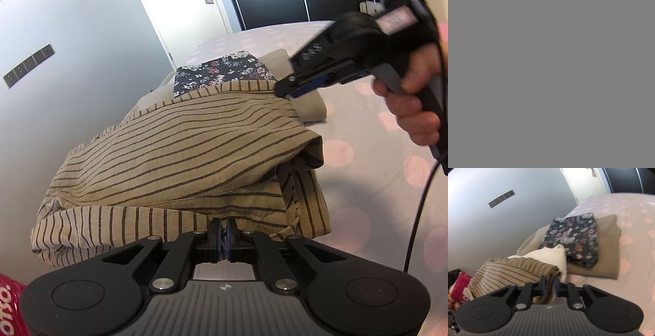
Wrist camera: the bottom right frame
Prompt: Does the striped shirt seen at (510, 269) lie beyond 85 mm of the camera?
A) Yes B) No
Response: A) Yes

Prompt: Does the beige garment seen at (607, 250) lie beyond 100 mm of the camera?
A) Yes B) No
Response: A) Yes

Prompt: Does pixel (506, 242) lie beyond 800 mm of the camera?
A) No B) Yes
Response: B) Yes

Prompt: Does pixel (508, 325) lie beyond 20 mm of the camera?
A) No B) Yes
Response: B) Yes

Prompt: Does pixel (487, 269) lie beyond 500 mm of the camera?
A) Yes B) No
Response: B) No

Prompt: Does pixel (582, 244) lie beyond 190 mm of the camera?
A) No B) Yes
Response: B) Yes

